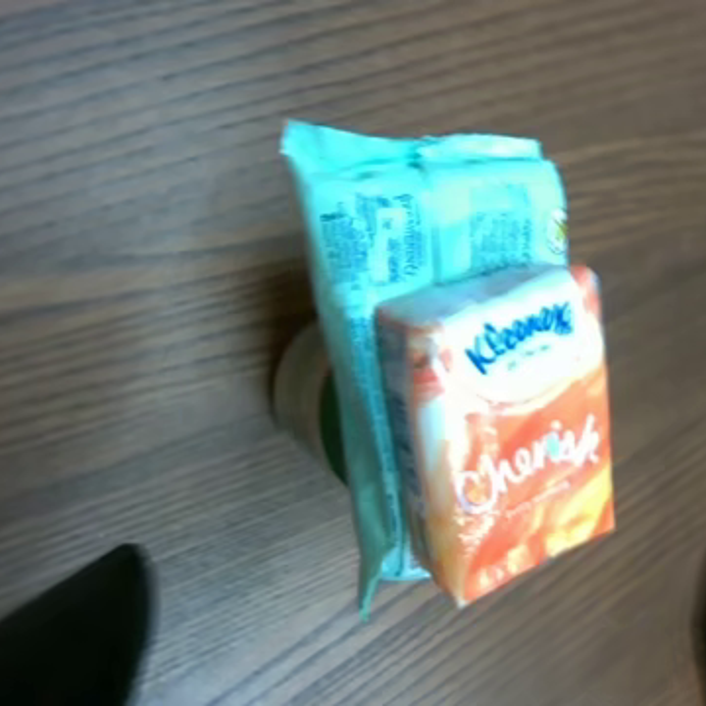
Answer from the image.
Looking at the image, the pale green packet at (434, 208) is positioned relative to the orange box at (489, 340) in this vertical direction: up.
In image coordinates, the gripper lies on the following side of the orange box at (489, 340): left.
